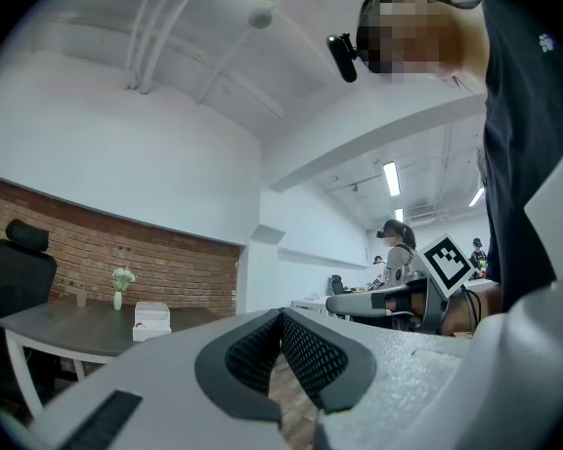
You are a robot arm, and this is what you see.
Check if the surface at 294,295 is closer to camera than the surface at 281,234.
(A) No (B) Yes
A
Camera distance of the surface at 308,224?
(A) 74.8 ft (B) 17.7 ft (C) 36.4 ft (D) 8.6 ft
D
Tell me: the surface at 320,194 or the surface at 343,141, which is nearer the camera?
(A) the surface at 320,194 (B) the surface at 343,141
B
Tell me the distance from the viewpoint to the surface at 410,161.
(A) 3.3 ft (B) 8.0 ft (C) 5.1 ft
B
If I'm looking through this camera, how far away is the surface at 191,173?
(A) 4.3 ft (B) 2.7 ft
A
How far off is the surface at 294,295 from the surface at 320,194?
(A) 7.2 ft (B) 10.7 ft
A
How far is the surface at 308,224 to the surface at 281,234?
(A) 29.9 ft (B) 6.8 ft (C) 3.2 ft (D) 14.2 ft
C
